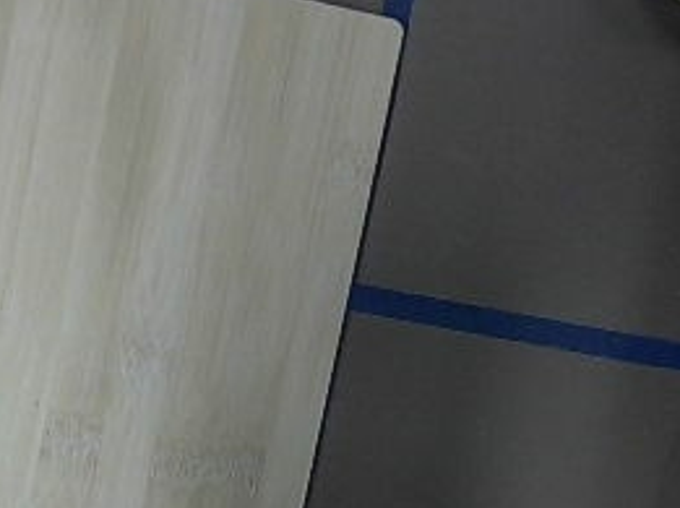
The spot at [186, 405] — depth (inches)? 16.3 in
i need the depth for the spot at [571, 319]
In inches, please. 17.1 in
How far is the spot at [571, 334] from where the picture was taken (inches)? 17.1 in
Tell me the distance from the viewpoint to the spot at [644, 337]. In inches, please. 17.2 in
The spot at [394, 113]: more than 30 in from the lens or not? no
